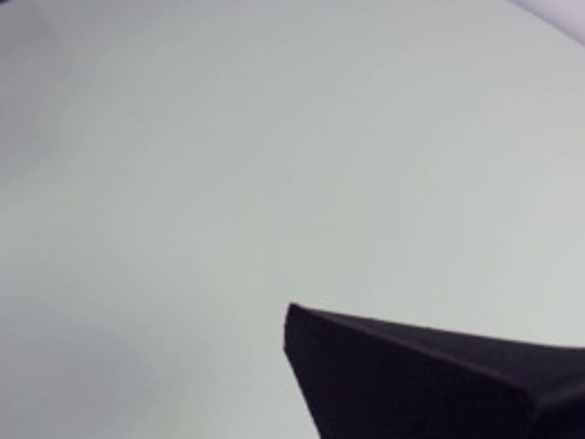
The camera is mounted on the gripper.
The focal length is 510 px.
**depth of the point at (x=34, y=175)
Measure in inches. Answer in JSON.**
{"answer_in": 15.1}

**Where along the depth axis is the point at (x=554, y=148), counting from the camera? Measure in inches. Answer in JSON.**
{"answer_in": 17.4}

**Quick check: how far is the point at (x=299, y=245) from the point at (x=478, y=108)? Measure in inches. Answer in JSON.**
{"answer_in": 9.7}

**how far away is the point at (x=364, y=63) from the point at (x=570, y=139)
Measure in inches. Answer in JSON.**
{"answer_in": 9.0}

**Which is nearer to the camera, would you say: the point at (x=299, y=245) or the point at (x=478, y=108)? Answer in JSON.**
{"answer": "point at (x=299, y=245)"}

**distance from camera to the point at (x=570, y=139)? Measure in inches. Answer in JSON.**
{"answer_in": 17.9}

**Which object lies further away from the lens, the point at (x=79, y=155) or the point at (x=364, y=63)? Answer in JSON.**
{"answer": "point at (x=364, y=63)"}

**Length of the straight line joining the point at (x=554, y=148) and the point at (x=79, y=155)? Measure in inches. Answer in JSON.**
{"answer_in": 17.3}

